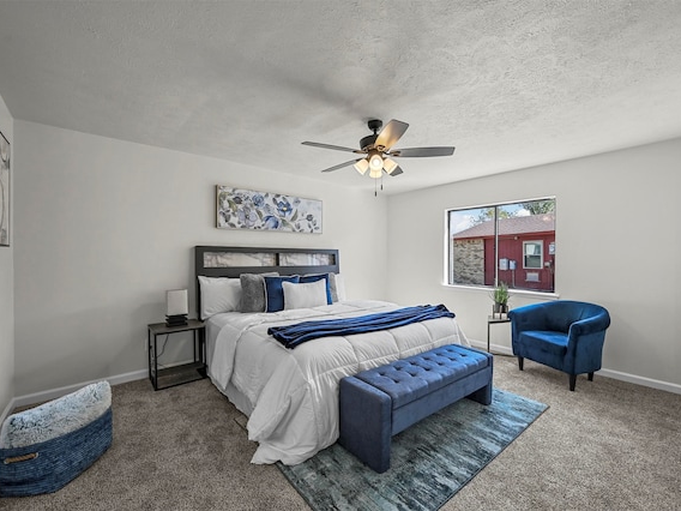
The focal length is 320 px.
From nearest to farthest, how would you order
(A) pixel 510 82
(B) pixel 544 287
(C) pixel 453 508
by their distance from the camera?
(C) pixel 453 508 → (A) pixel 510 82 → (B) pixel 544 287

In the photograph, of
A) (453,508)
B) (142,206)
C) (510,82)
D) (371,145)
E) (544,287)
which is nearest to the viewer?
(453,508)

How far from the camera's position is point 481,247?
4.97m

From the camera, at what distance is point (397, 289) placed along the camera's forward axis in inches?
235

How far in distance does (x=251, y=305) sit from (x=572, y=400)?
3353mm

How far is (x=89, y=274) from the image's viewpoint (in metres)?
3.28

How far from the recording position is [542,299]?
4.11m

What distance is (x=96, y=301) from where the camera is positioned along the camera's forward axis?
3.32 meters

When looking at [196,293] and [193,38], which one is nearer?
[193,38]

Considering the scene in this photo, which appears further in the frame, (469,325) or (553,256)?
(469,325)

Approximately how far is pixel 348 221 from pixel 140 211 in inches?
118

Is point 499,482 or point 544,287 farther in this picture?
point 544,287

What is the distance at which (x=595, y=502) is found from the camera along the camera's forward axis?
175 cm

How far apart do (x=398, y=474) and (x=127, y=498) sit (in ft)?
5.10

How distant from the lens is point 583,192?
12.2ft

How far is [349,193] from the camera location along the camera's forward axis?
5497mm

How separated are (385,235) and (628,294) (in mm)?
3629

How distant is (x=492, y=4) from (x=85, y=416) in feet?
10.7

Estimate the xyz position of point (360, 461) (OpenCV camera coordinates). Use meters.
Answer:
(0.13, 1.35, 2.13)

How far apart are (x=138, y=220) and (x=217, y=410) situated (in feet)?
7.10

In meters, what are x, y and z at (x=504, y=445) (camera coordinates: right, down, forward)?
(1.17, 1.35, 2.27)

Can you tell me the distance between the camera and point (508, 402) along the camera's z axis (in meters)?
2.91

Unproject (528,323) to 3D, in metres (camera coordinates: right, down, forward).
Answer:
(2.19, 0.79, 3.70)
